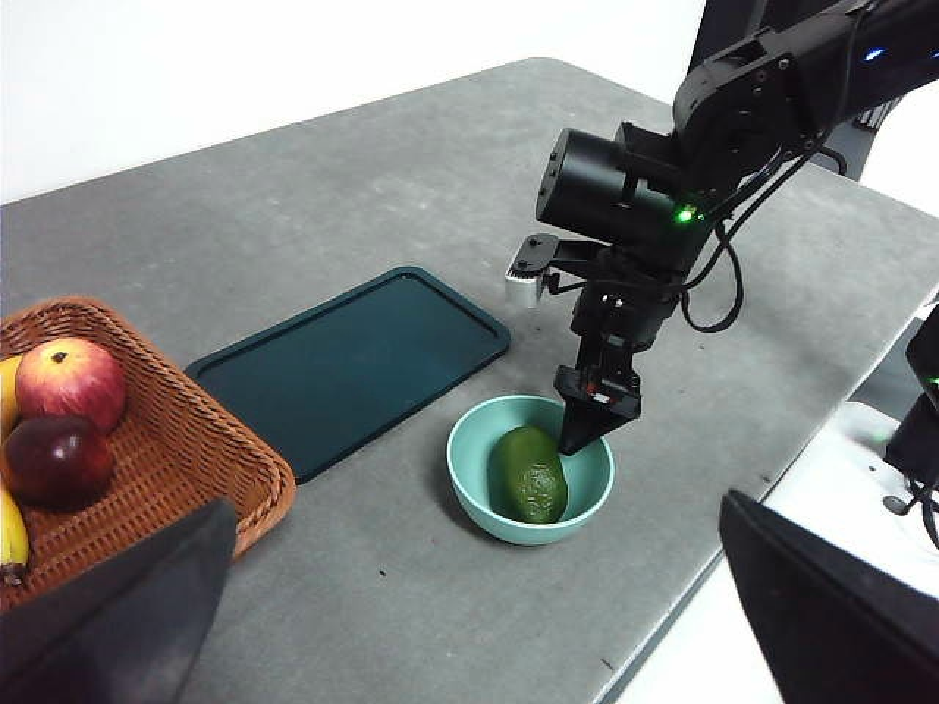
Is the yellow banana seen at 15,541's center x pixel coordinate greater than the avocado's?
no

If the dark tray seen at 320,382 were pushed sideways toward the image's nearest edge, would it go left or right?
left

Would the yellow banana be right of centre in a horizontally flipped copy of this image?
yes

